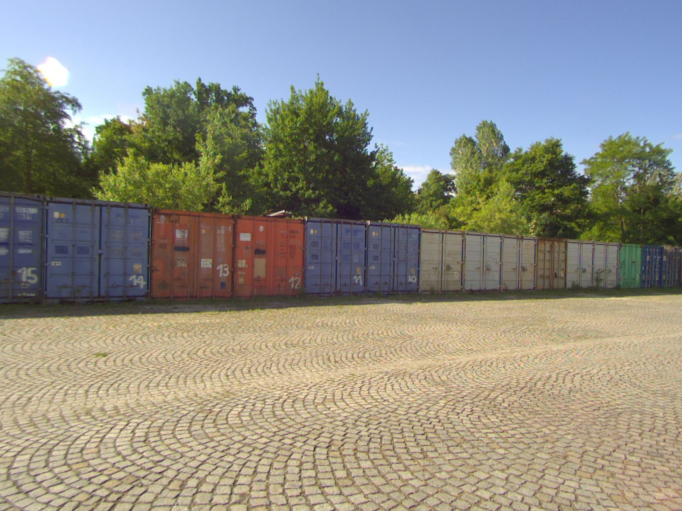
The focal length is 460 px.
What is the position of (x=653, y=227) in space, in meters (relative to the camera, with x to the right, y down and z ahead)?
(35.50, -3.01, 53.36)

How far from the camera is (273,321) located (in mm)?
9596

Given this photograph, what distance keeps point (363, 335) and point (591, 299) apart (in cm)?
1280

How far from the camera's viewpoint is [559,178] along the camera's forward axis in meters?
48.1

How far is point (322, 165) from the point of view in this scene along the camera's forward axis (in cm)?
3928

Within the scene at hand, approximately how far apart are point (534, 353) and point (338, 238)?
9.48 metres

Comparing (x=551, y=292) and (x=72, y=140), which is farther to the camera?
(x=72, y=140)

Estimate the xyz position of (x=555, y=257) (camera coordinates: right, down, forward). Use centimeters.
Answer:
(1063, 11, 2319)

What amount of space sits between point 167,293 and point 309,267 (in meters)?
4.70

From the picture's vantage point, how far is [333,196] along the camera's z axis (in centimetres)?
3607

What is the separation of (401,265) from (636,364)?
1116 cm

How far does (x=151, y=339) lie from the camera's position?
7515mm

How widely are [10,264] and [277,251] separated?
714 cm

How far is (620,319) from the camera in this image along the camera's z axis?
40.4ft

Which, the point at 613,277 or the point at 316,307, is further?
the point at 613,277

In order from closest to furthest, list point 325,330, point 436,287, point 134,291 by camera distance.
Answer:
point 325,330 < point 134,291 < point 436,287

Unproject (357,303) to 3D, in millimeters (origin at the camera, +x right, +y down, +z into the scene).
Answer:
(454, 1322, 13210)

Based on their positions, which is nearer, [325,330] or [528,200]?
[325,330]

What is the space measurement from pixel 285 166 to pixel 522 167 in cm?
2592

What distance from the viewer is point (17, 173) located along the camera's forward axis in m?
28.8

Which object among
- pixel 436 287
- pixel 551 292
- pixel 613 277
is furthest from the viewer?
pixel 613 277

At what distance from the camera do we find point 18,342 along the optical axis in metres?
6.93

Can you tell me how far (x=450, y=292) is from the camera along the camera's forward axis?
59.5ft
